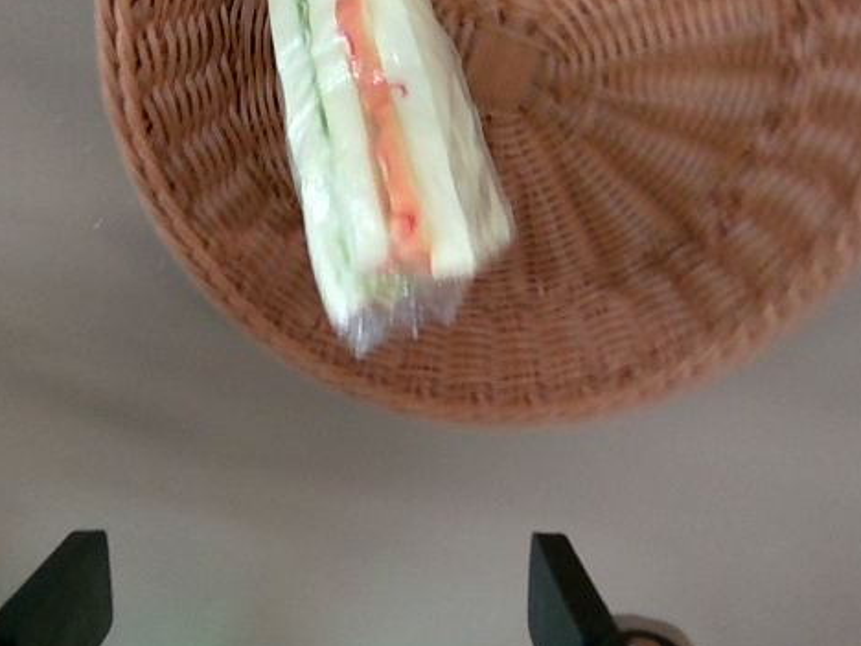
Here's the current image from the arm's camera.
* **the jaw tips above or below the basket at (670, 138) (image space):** below
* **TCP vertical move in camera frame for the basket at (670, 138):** up
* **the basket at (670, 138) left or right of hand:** right
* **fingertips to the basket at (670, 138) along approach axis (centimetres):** 14.4
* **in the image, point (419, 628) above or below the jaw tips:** below
